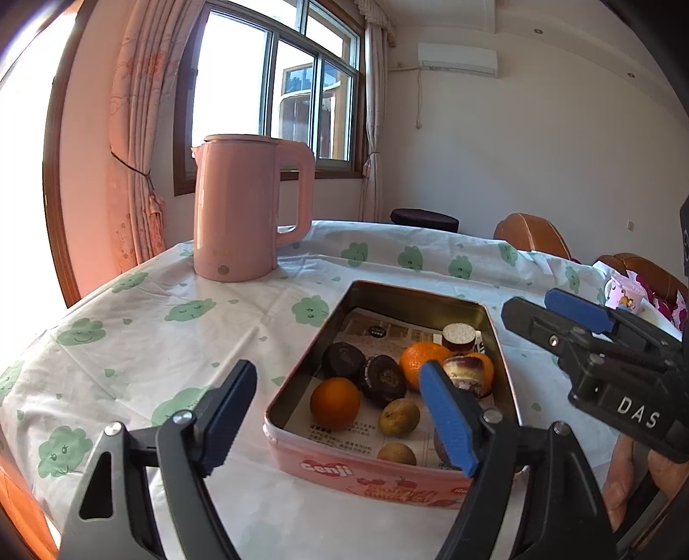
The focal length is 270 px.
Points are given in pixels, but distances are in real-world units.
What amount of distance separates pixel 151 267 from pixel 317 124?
5.749ft

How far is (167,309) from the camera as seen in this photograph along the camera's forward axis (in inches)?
11.13

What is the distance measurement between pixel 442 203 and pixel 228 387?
2651mm

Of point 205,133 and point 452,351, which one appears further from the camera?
point 205,133

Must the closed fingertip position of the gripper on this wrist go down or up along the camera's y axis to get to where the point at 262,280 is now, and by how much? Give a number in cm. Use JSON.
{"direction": "up", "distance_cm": 5.6}

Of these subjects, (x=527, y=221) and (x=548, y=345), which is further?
(x=527, y=221)

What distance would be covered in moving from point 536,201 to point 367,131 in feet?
5.699

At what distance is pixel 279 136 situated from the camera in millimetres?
1413

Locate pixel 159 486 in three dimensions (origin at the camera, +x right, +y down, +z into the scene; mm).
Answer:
(-111, 120, 103)

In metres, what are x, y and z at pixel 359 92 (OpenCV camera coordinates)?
(0.205, -1.852, 1.888)

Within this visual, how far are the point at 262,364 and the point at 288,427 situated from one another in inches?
2.87

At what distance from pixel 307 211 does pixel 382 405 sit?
314 mm

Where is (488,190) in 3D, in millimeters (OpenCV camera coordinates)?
(1438, -989, 2060)

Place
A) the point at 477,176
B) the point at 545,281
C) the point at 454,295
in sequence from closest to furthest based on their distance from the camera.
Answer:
1. the point at 454,295
2. the point at 545,281
3. the point at 477,176

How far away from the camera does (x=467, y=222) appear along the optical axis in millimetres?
2283

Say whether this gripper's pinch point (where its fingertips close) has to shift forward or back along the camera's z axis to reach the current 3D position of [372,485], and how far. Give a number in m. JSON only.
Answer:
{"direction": "back", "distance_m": 0.018}

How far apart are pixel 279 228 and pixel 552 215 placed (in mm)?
2640

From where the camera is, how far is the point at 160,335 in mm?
237

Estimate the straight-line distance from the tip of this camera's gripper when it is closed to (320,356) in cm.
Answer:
8.5

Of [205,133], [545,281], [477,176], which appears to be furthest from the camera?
[477,176]

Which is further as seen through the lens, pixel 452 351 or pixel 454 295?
pixel 454 295

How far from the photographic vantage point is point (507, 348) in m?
0.251

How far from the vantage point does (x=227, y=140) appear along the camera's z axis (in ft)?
0.941

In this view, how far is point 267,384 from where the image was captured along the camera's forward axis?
0.203m

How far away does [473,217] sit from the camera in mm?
2233

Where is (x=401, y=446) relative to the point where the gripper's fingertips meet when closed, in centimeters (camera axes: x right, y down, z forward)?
(4.1, 6.2, 1.3)

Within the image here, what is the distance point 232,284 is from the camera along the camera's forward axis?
0.359 metres
